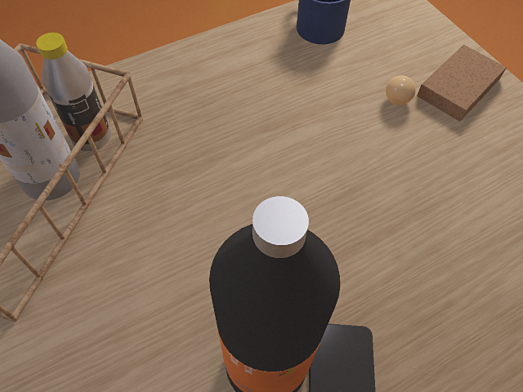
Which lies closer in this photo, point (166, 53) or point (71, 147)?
point (71, 147)

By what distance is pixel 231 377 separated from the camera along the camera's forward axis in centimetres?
46.2

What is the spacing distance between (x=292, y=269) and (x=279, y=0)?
6.356 feet

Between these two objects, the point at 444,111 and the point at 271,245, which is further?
the point at 444,111

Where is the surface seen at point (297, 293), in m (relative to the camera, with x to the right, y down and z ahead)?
(0.021, 0.058, 0.286)

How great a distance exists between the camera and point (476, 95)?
2.312ft

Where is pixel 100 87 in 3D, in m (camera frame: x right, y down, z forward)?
(-0.222, -0.149, 0.668)

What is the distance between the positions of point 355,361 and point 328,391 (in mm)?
43

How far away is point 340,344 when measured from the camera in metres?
0.526

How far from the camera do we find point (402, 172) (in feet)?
2.163

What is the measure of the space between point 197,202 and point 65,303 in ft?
0.644

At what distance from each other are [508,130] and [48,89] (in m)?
0.625

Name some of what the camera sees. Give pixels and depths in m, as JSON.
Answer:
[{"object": "ball", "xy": [400, 90], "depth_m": 0.692}]

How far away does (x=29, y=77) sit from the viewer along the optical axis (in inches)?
19.75

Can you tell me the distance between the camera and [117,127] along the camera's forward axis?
2.091 feet

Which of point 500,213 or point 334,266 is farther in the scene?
point 500,213

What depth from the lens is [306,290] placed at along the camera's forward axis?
28.8 cm

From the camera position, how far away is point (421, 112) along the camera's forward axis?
0.719 metres
